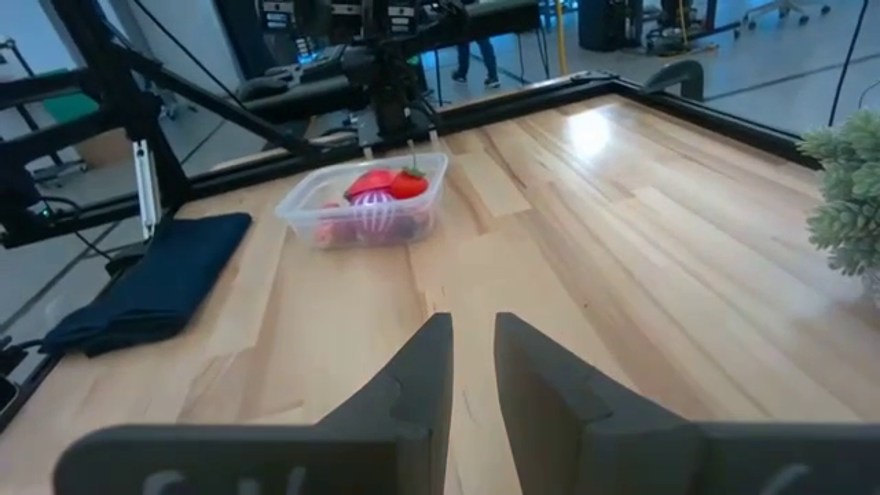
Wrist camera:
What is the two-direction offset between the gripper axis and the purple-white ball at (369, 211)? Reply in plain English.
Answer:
It's 3.0 inches to the left and 2.3 inches down in the gripper's frame.
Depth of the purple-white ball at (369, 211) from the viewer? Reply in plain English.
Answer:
About 16.8 inches from the camera.
